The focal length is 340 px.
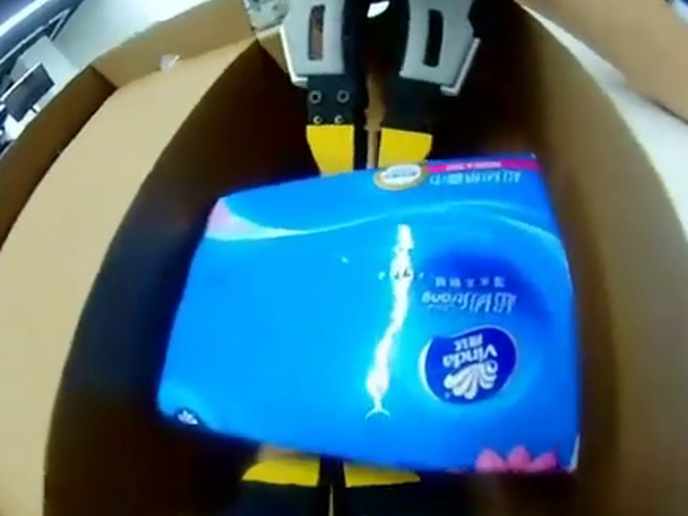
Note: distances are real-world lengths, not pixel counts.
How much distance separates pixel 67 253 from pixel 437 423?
148 mm

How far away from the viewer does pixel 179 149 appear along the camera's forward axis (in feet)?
0.41

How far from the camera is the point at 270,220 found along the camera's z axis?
119 millimetres

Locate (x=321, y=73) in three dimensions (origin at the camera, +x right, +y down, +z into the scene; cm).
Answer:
(-0.8, -7.5, 11.9)

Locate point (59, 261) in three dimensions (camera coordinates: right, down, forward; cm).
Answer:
(-11.8, -0.4, 10.1)

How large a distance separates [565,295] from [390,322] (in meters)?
0.05

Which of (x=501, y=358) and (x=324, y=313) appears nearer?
(x=501, y=358)

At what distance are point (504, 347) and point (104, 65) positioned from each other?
0.32 metres

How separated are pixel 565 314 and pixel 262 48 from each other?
21.7 cm

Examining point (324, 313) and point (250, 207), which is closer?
point (324, 313)

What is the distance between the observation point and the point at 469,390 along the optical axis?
7.1cm

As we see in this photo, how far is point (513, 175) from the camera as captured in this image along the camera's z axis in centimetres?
9.4

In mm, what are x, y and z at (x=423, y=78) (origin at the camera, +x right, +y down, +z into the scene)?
(32, -72, 115)

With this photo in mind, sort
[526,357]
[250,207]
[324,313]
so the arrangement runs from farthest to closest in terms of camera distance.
[250,207] → [324,313] → [526,357]

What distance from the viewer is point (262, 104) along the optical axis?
0.18 meters

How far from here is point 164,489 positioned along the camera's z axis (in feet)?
0.30

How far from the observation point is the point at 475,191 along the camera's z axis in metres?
0.10

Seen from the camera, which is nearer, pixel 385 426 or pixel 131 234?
pixel 385 426

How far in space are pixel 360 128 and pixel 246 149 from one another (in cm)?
6.8

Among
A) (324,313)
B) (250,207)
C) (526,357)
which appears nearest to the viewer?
(526,357)

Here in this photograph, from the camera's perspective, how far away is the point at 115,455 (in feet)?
0.26

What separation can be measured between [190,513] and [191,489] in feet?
0.04

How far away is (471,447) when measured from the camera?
65 millimetres
